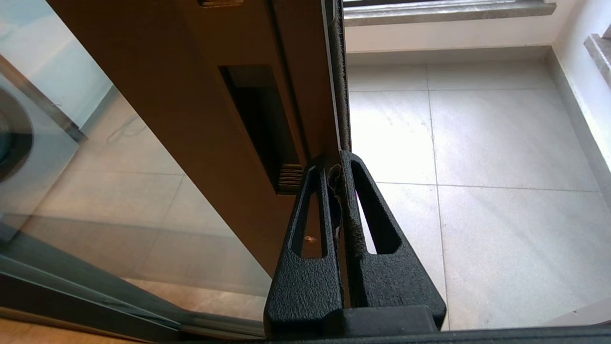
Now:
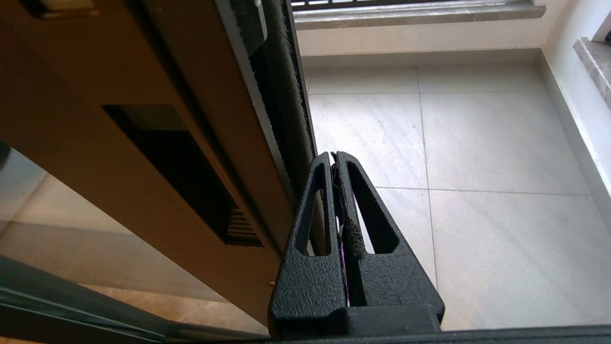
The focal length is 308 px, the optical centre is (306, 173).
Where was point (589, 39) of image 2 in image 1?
[600, 36]
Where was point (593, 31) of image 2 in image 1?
[603, 28]
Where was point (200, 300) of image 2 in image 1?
[214, 291]
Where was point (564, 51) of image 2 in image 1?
[575, 48]
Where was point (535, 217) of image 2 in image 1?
[543, 213]
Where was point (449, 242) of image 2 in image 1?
[458, 236]
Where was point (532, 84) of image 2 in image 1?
[542, 81]
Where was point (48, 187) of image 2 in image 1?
[68, 180]
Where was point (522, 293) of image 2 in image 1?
[530, 287]
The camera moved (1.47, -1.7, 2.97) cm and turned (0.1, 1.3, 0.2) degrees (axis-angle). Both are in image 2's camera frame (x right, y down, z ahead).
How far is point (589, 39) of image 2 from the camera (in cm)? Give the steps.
Same point in image 1: (600, 36)
Lens distortion: too large to triangulate
Depth by eye ≈ 127.8 cm
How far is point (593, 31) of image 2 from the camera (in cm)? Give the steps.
Same point in image 1: (603, 28)
Lens distortion: too large to triangulate
Depth by eye ≈ 124.9 cm
